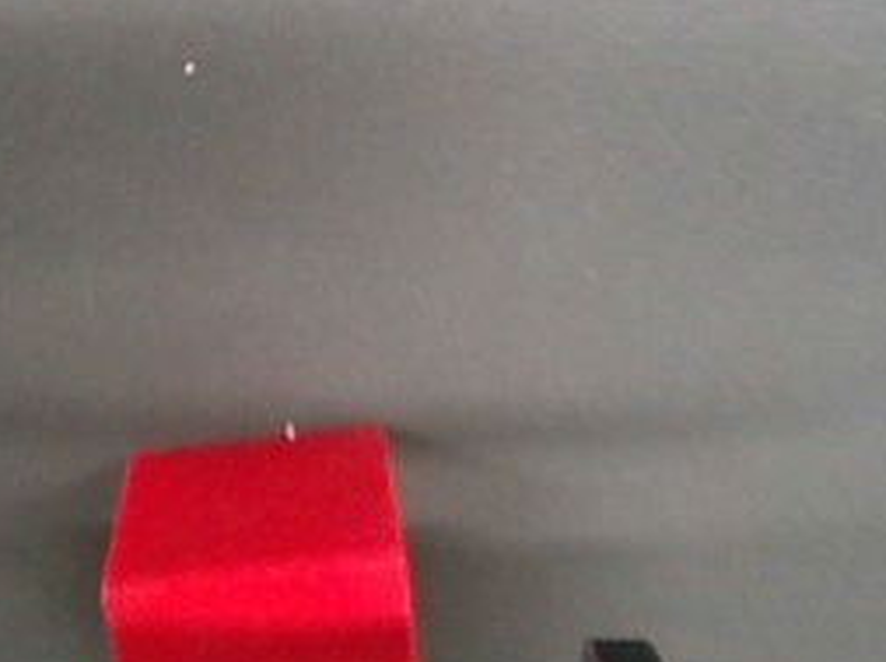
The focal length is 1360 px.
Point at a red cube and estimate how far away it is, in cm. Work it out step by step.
Pixel: (257, 565)
Edge pixels: (114, 642), (410, 611)
Span in pixels = sqrt((410 - 114)**2 + (642 - 611)**2) = 298 px
Real span ~ 3.4 cm
Depth = focal length * real span / span in pixels = 1360 * 3.4 / 298 = 15.5 cm
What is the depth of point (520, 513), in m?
0.191
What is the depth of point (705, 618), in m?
0.195
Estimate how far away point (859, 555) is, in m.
0.193
